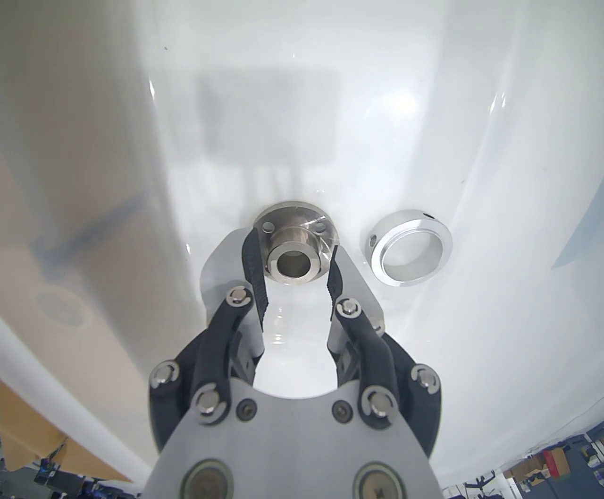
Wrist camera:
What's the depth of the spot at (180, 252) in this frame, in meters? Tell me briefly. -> The spot at (180, 252) sits 0.141m from the camera.
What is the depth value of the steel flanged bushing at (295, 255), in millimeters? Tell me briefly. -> The estimated depth of the steel flanged bushing at (295, 255) from the camera is 129mm.
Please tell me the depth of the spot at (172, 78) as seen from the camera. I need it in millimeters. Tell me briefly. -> The spot at (172, 78) lies at roughly 98mm from the camera.
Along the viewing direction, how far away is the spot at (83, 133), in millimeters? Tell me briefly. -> Measured from the camera, the spot at (83, 133) is 76mm away.
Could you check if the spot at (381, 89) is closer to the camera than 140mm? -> yes
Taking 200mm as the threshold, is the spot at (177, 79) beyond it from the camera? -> no
